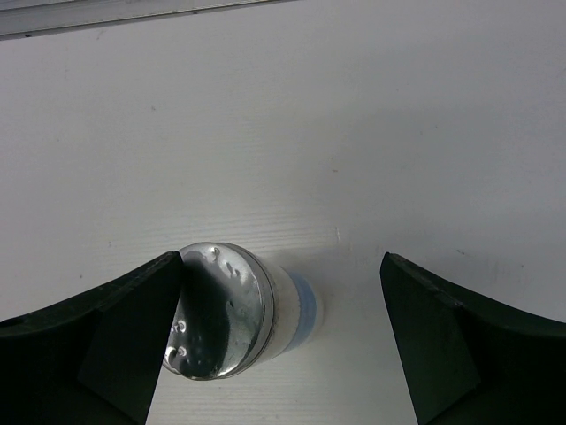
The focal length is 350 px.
How far into the scene is the white jar located at (232,312), counting from the camera? Roughly 0.144 m.
Camera-to-pixel (57,396) range? Roughly 0.070 m.
Work out how far pixel (105,173) is from the camera's viewpoint. I'd estimate 0.319 m.
What is the distance between the camera and pixel (229,112)? Close to 0.313 m.
For the log: distance between pixel (211,27) and the white jar located at (232,312)? roughly 0.284 m
Less than 0.16 m from the camera: is that where pixel (211,27) is? Yes or no? no
Please compute the straight-line distance between pixel (370,95) and pixel (442,18). The distance is about 0.094 m.
